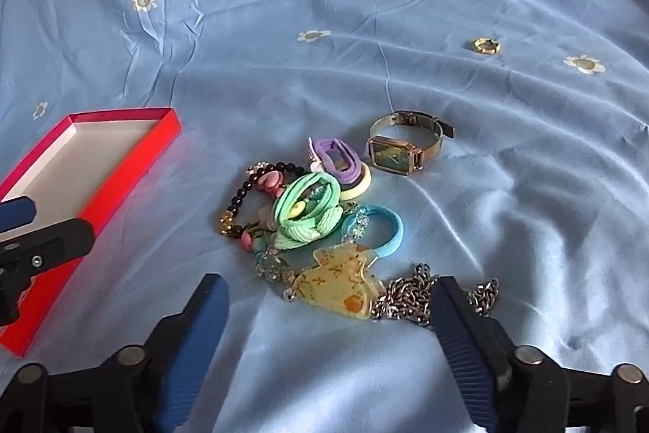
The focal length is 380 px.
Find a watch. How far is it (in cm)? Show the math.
Position in the image: (395, 156)
Edge pixels: (369, 136), (440, 148)
Span in pixels = sqrt((440 - 369)**2 + (148 - 136)**2) = 72 px
Actual span ~ 5.1 cm
Depth = focal length * actual span / span in pixels = 380 * 5.1 / 72 = 26.9 cm
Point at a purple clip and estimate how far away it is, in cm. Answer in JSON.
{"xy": [348, 167], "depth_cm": 25.8}
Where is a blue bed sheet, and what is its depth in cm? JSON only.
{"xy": [623, 172], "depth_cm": 19.4}
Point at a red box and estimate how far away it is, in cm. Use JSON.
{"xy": [82, 169], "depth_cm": 36.6}
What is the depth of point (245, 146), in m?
0.329
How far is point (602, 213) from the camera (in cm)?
17.1
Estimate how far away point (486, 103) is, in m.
0.274
